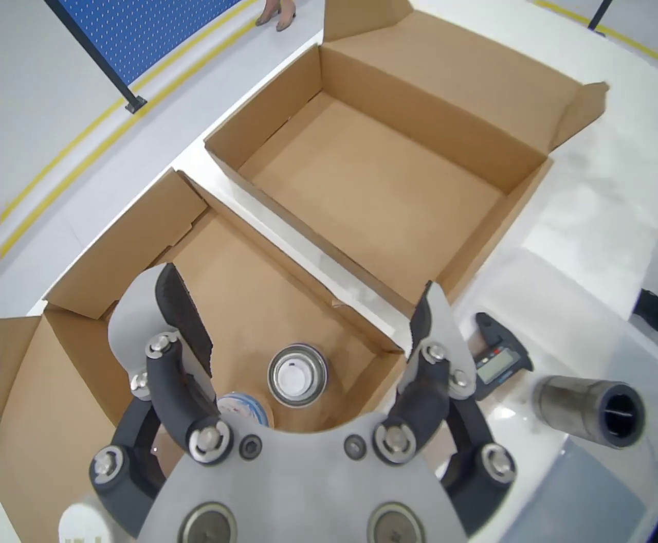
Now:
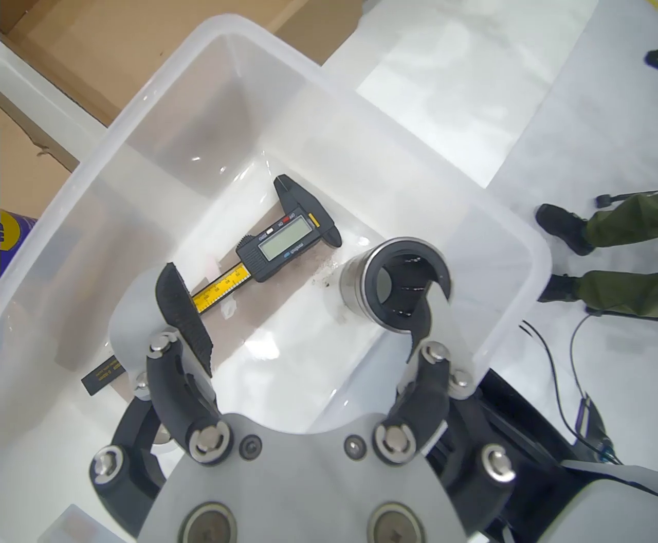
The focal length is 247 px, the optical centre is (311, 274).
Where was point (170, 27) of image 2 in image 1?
[374, 191]
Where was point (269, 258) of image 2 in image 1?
[486, 382]
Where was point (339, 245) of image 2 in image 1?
[531, 369]
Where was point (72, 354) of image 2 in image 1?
hidden
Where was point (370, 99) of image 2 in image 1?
[534, 251]
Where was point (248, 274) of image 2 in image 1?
hidden
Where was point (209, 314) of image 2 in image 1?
hidden
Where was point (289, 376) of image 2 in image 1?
hidden
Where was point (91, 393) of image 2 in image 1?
hidden
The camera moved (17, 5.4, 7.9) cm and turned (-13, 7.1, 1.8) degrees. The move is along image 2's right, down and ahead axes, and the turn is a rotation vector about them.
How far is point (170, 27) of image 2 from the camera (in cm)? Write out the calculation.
Match in image 1: (374, 191)
Lens distortion: too large to triangulate
Depth by eye: about 20.9 cm
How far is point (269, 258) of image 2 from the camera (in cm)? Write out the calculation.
Match in image 1: (486, 382)
Lens distortion: too large to triangulate
Depth by eye: about 18.2 cm
